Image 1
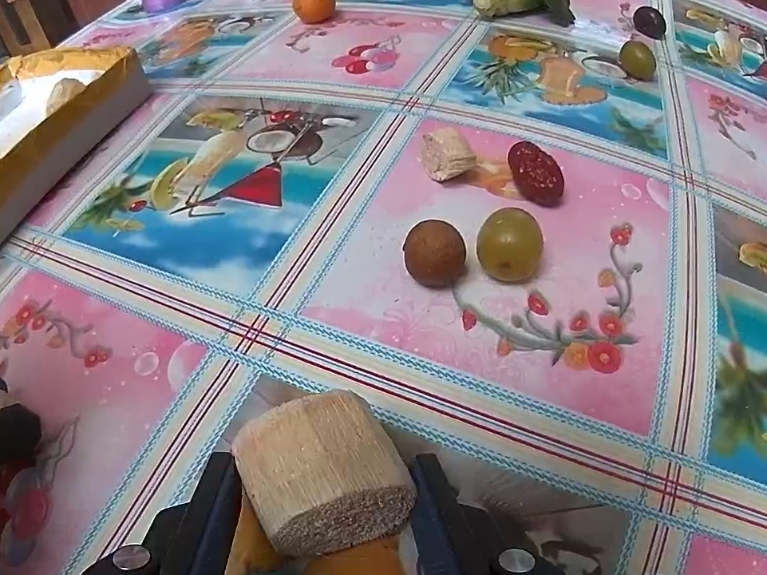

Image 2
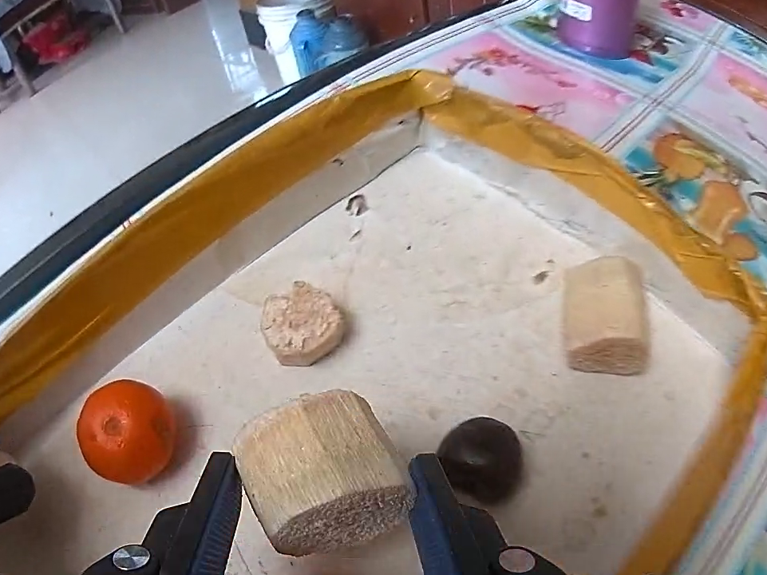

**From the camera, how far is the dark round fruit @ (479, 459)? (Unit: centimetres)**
The depth is 12.8 centimeters.

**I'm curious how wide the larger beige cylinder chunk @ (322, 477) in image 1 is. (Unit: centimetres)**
3.5 centimeters, roughly.

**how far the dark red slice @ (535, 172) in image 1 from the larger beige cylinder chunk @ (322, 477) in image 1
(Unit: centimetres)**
Estimated: 14.2 centimeters.

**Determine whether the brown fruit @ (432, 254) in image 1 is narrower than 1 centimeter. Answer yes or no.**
no

